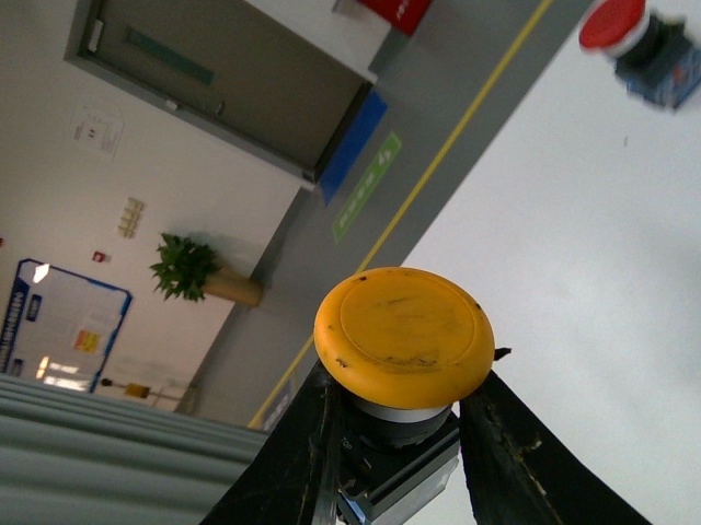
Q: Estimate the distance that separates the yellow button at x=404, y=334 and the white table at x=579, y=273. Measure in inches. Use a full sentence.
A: The estimated distance from the white table at x=579, y=273 to the yellow button at x=404, y=334 is 10.2 in.
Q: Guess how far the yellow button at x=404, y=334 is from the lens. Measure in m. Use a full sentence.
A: In camera coordinates, the yellow button at x=404, y=334 has a depth of 0.083 m.
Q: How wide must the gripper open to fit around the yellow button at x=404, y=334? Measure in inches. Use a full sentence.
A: The width across the yellow button at x=404, y=334 works out to 1.4 in.
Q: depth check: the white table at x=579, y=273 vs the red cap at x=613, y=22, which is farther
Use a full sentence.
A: Of the white table at x=579, y=273 and the red cap at x=613, y=22, the one farther from the camera is the white table.
